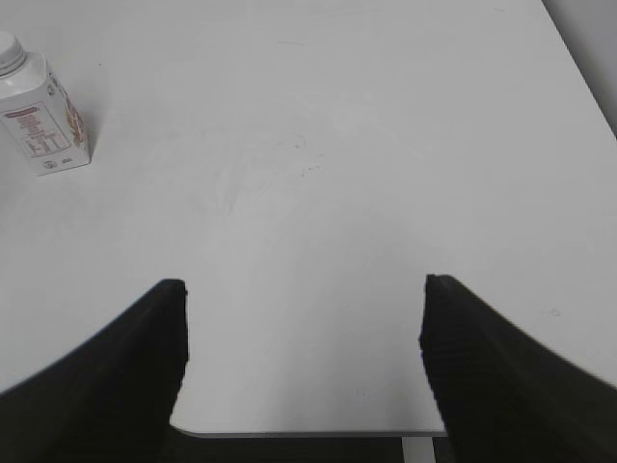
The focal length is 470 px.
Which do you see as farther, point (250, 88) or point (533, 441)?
point (250, 88)

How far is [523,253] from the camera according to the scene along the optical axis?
15.57 inches

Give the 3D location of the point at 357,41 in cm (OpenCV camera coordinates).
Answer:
(5.6, -20.8, 57.3)

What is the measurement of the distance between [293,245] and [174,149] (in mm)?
166

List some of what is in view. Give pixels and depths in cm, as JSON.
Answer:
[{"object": "cap", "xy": [10, 53], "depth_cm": 36.7}]

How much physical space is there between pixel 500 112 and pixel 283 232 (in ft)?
0.88

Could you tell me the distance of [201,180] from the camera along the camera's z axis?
0.45 m

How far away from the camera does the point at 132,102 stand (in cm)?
51.2

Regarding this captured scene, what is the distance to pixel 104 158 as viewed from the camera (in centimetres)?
46.5

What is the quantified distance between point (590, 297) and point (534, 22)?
1.239ft

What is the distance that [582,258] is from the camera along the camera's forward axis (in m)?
0.39

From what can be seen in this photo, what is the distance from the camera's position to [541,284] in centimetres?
37.8

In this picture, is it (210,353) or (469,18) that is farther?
(469,18)

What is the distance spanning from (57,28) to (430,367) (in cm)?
64.9

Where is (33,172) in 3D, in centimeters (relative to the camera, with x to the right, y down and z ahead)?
(-26.4, -4.0, 45.4)

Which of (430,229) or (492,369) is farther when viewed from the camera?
(430,229)

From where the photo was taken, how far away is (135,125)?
491 mm

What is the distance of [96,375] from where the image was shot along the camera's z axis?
0.08 m
